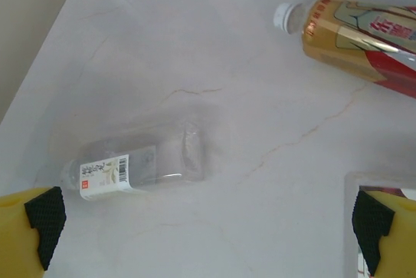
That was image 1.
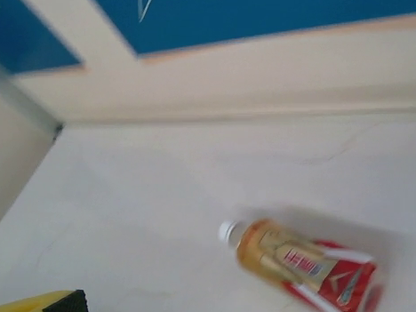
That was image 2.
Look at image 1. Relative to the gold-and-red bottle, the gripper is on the left.
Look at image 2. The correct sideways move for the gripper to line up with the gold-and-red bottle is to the right.
